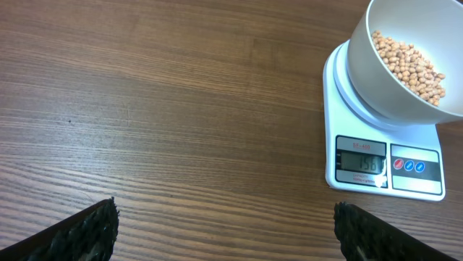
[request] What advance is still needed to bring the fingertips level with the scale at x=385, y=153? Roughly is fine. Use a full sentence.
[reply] In the pointing direction, the distance still to close between the jaws and the scale at x=385, y=153 is 17 centimeters.
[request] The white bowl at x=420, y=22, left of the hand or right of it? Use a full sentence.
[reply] Compared with the jaws, the white bowl at x=420, y=22 is off to the right.
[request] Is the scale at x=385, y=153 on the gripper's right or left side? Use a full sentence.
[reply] From the hand's current position, the scale at x=385, y=153 is to the right.
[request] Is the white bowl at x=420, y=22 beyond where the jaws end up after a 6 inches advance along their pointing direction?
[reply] yep
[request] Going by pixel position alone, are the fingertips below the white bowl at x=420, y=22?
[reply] Yep.
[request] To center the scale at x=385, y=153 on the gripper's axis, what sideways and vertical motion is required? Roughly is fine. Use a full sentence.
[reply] Aligning the claw with the scale at x=385, y=153 in the end effector's frame takes 19 centimeters right and 8 centimeters down.
